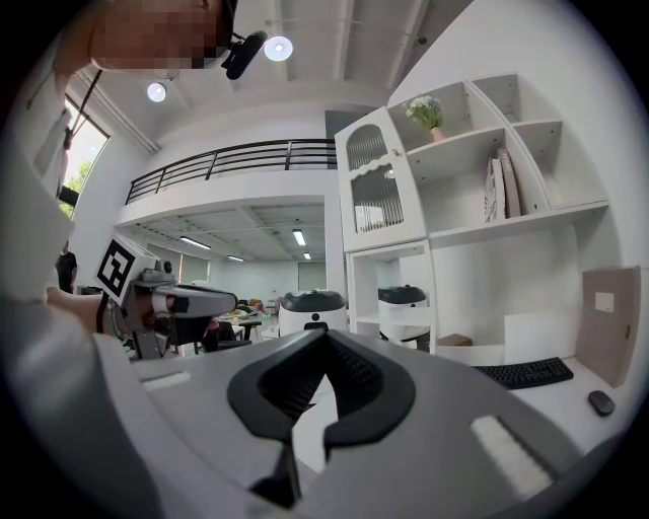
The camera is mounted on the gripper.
Next: pixel (361,322) or pixel (224,147), which is closer to the camera?
Answer: pixel (361,322)
I want to know how far pixel (224,147) is from pixel (419,207). In centimeters, please.
Answer: 361 cm
Need depth of pixel (267,282) from the camera. In centimeters, please.
Answer: 528 cm
For my depth test, please say which of pixel (419,207) and pixel (251,168) is the farther object.
Answer: pixel (251,168)
Could you work out the distance between pixel (267,282) and pixel (298,184) in centimeters?
Answer: 416 cm
what is distance of pixel (246,144) to the camera
In centimeters, please.
Answer: 229 cm
Can you measure pixel (361,322) to pixel (251,168) in centimeters?
Answer: 283 cm
Estimate the camera's range to pixel (298,184). In centimeters, please.
Answer: 204 cm
